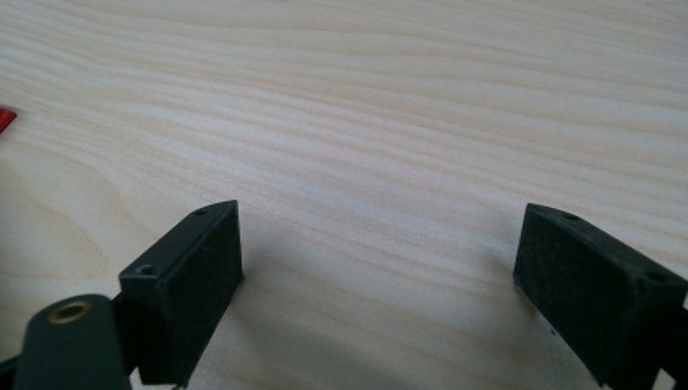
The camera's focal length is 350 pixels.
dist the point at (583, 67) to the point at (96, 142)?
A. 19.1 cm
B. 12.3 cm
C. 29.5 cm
A

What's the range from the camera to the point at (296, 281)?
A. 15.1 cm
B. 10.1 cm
B

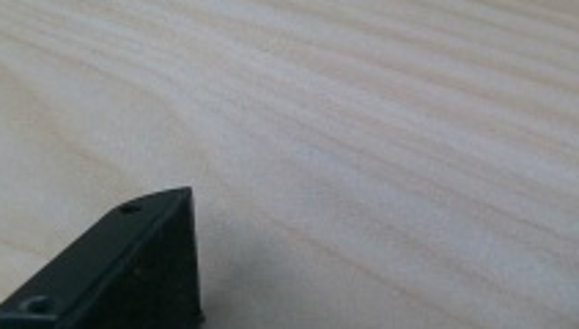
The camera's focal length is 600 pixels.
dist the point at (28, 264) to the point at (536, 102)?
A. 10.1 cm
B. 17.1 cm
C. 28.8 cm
A

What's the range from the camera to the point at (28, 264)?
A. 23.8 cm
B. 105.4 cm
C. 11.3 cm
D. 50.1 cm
C

